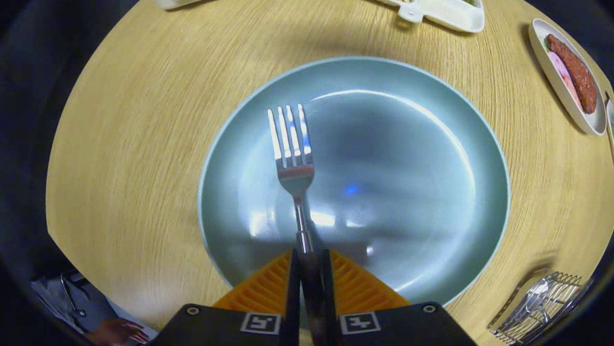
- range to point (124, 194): 188 millimetres
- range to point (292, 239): 156 millimetres
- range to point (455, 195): 143 millimetres
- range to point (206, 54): 188 millimetres
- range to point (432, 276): 140 millimetres
